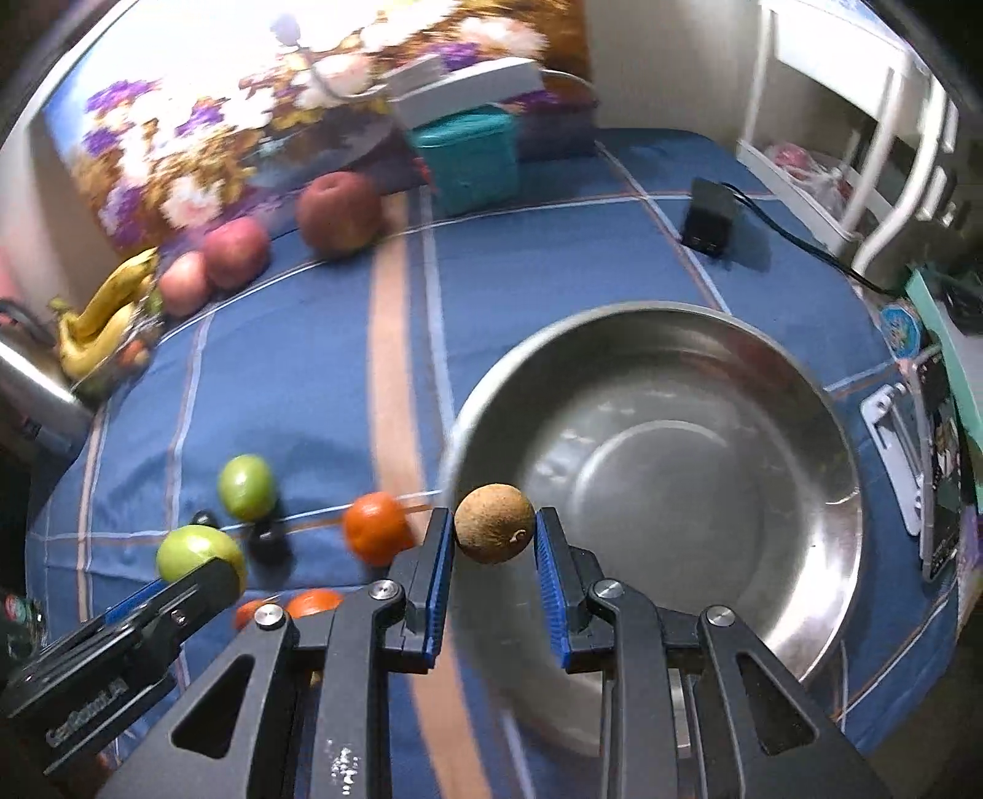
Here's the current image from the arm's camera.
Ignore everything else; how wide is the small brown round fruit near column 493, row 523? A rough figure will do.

25 millimeters

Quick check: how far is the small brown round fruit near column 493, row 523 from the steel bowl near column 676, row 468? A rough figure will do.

127 millimeters

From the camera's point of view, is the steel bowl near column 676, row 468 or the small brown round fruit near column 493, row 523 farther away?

the steel bowl

